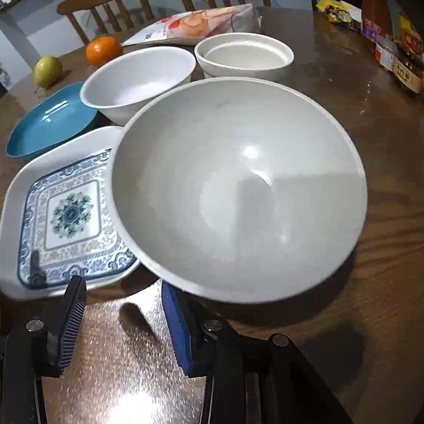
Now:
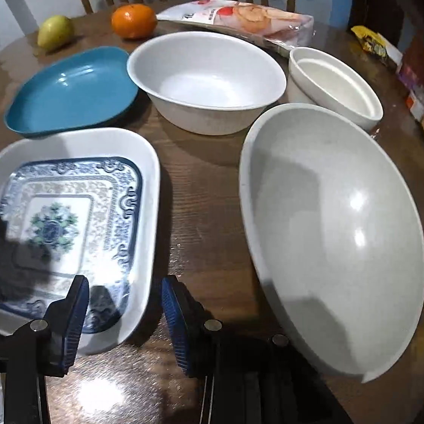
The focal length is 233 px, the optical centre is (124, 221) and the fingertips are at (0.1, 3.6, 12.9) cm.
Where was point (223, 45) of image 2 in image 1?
[153, 55]
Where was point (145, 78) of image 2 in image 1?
[97, 99]
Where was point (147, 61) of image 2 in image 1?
[98, 86]
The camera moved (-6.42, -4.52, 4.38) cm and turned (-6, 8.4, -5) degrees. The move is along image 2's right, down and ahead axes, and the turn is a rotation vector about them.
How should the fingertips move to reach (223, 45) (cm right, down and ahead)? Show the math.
In image 1: (153, 55)
Lens distortion: too large to triangulate
Depth ~ 14.1 cm
Right of the camera ~ 8.3 cm
Down from the camera ~ -14.7 cm
From the fingertips = (right, down, depth) - fingertips = (8.3, -14.7, 14.1) - (0.1, 3.6, 12.9) = (8.2, -18.3, 1.2) cm
Between the fingers? no
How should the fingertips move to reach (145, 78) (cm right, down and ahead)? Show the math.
In image 1: (97, 99)
Lens distortion: too large to triangulate
Depth ~ 16.1 cm
Right of the camera ~ 1.6 cm
Down from the camera ~ -11.4 cm
From the fingertips = (right, down, depth) - fingertips = (1.6, -11.4, 16.1) - (0.1, 3.6, 12.9) = (1.5, -15.0, 3.2) cm
Between the fingers? no
